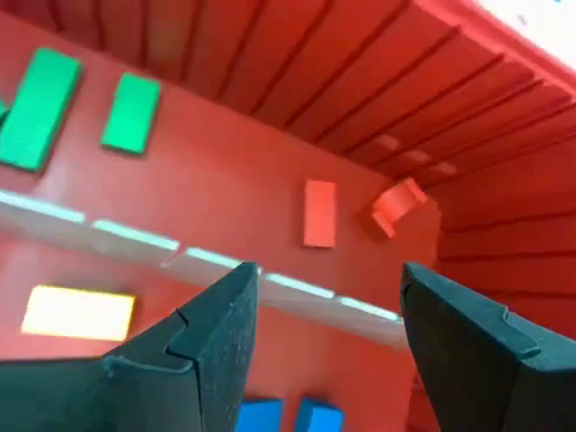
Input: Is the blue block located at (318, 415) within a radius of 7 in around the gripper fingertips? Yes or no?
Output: No.
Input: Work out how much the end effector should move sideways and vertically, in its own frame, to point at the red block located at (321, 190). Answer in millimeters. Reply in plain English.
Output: The sideways and vertical offset from the gripper's axis to the red block located at (321, 190) is 8 mm to the right and 50 mm down.
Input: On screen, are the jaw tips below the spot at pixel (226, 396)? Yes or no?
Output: No.
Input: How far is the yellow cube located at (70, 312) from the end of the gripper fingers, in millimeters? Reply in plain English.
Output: The yellow cube located at (70, 312) lies roughly 226 mm from the fingertips.
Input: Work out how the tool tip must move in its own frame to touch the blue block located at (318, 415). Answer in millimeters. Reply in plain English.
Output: In the end effector's own frame, reaching the blue block located at (318, 415) takes a move of 4 mm to the right, 207 mm down and 140 mm forward.
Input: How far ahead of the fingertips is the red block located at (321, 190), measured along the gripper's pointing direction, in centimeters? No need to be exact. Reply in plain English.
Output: The along-axis distance from the fingertips to the red block located at (321, 190) works out to 25 cm.
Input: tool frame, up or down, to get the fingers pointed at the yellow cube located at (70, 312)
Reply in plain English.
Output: In the gripper's own frame, the vertical direction toward the yellow cube located at (70, 312) is down.
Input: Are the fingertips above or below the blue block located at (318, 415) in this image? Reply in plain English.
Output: The fingertips appear above the blue block located at (318, 415) in the image.
